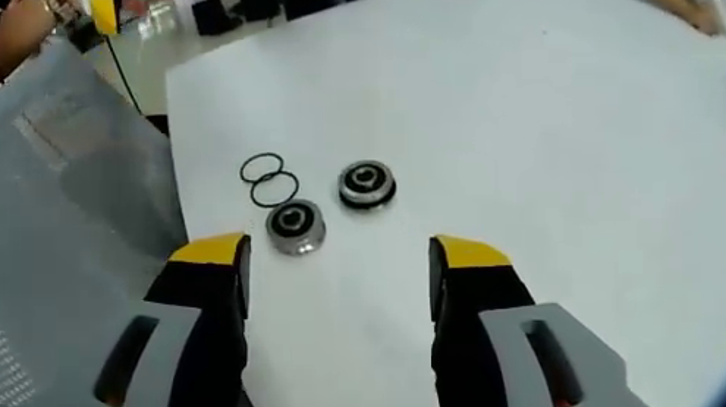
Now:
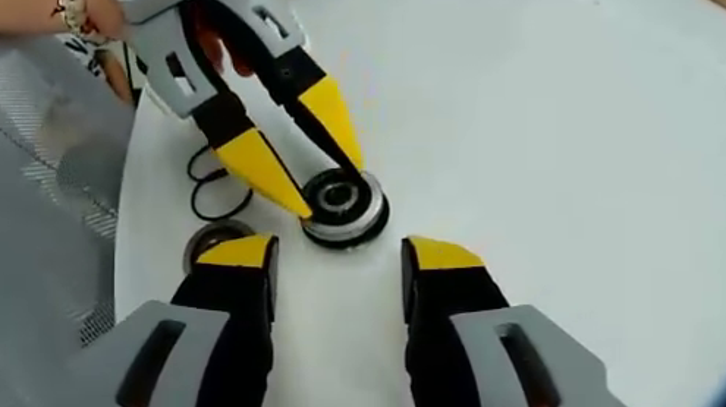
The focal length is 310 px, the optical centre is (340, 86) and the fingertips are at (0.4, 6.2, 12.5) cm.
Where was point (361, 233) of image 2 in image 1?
[381, 198]
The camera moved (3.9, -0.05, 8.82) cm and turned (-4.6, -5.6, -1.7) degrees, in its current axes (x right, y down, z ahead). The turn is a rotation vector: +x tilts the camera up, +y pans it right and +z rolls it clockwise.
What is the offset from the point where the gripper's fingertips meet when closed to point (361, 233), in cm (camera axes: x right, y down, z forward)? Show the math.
In image 1: (381, 198)
Lens distortion: small
Corrected for the turn = (381, 198) rotated by (4.6, 5.6, 1.7) degrees = (408, 174)
Disparity in y = 174 - 233 = -59 px
Pixels from centre = 174 - 86 = 88 px
Depth = (focal length * move down - pixels from centre * move ahead) / disparity = (310 * (-0.05) - 88 * 8.82) / (-59) = (-15.5 - 776.16) / (-59) = -791.66 / (-59) = 13.4 cm
Right of the camera ≈ 1.0 cm
Down from the camera ≈ 6.9 cm
From the fingertips = (right, down, depth) - fingertips = (1.0, 6.9, 13.4) - (0.4, 6.2, 12.5) = (0.6, 0.7, 0.9) cm
Between the fingers? maybe
